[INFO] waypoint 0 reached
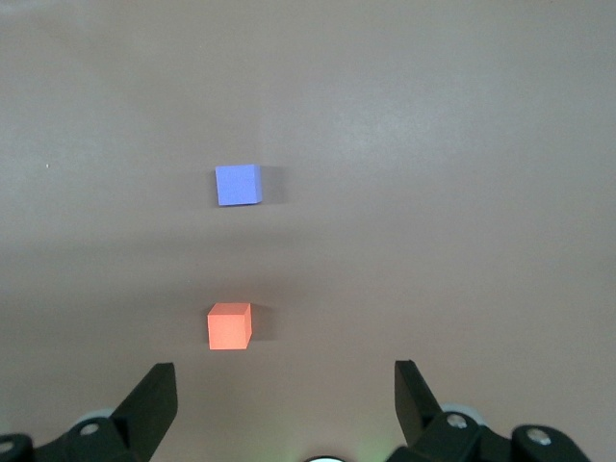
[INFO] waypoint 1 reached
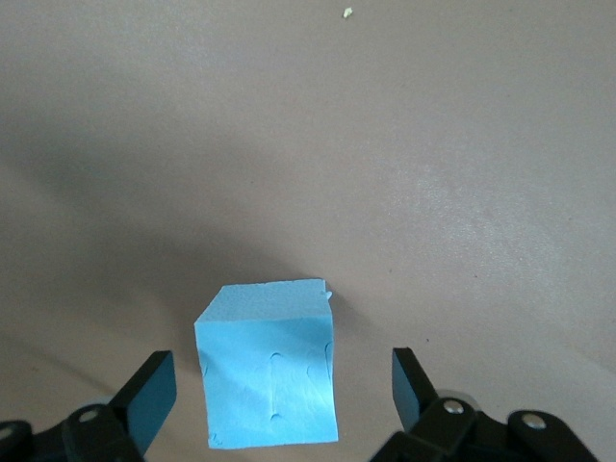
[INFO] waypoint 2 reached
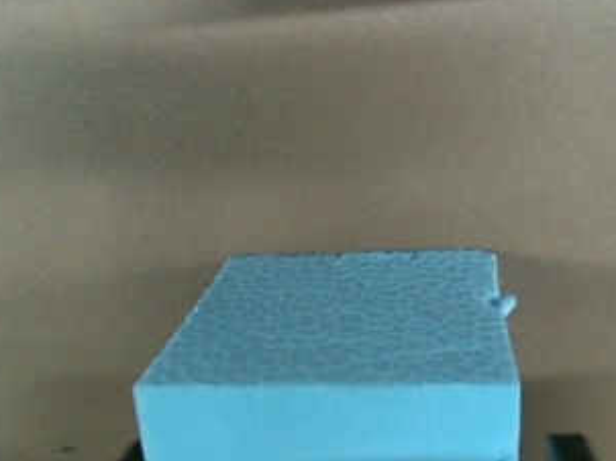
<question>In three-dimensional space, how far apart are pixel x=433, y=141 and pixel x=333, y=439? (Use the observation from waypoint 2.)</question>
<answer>Around 6.6cm, point to point.</answer>
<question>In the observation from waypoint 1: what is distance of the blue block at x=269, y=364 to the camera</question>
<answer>14.0cm, roughly.</answer>
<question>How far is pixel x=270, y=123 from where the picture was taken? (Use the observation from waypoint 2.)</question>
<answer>I'd estimate 16.3cm.</answer>
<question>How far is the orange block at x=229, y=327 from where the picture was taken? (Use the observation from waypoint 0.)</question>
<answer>About 61.2cm from the camera.</answer>
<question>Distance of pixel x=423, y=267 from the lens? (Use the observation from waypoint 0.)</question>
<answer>Approximately 64.3cm.</answer>
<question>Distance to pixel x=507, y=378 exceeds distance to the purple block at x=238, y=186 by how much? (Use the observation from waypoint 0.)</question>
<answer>About 10.0cm further away.</answer>
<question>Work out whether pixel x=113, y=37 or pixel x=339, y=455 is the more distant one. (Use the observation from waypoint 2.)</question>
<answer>My answer is pixel x=113, y=37.</answer>
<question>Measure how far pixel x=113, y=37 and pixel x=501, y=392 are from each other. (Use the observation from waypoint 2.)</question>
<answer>Close to 10.4cm.</answer>
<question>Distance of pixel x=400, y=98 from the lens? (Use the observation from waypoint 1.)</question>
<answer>Close to 19.9cm.</answer>
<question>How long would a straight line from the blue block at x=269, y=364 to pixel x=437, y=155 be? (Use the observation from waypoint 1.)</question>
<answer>The distance is about 13.9cm.</answer>
